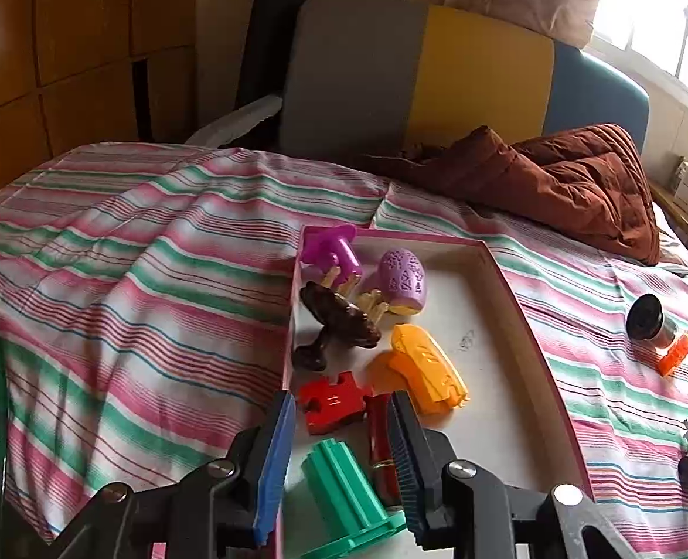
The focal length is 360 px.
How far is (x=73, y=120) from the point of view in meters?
0.723

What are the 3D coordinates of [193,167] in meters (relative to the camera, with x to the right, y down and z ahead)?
(-0.222, -0.168, 0.485)

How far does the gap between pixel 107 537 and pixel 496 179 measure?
0.508 metres

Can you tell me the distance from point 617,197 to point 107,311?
0.765 metres

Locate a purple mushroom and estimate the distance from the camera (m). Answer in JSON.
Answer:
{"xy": [330, 252], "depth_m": 0.307}

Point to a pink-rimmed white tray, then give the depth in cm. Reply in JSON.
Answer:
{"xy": [500, 363], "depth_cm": 27.0}

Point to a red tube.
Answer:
(381,442)

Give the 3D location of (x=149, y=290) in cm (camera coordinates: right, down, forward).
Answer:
(-18.1, 0.8, 30.1)

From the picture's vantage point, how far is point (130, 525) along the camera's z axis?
0.056 metres

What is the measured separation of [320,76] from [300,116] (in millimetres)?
139

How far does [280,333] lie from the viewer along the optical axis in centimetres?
28.0

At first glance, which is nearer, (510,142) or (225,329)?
(225,329)

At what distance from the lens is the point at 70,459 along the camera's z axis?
6.49 inches

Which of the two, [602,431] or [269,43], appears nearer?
[602,431]

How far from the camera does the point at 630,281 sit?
405 mm

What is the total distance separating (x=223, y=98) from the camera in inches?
51.30

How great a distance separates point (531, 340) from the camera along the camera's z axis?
25.9 centimetres

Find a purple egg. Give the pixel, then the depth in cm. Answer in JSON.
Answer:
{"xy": [403, 279], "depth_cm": 29.9}

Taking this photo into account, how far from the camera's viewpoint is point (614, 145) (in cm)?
56.5

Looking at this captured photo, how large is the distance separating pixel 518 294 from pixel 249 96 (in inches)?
42.34

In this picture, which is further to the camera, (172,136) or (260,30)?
(172,136)
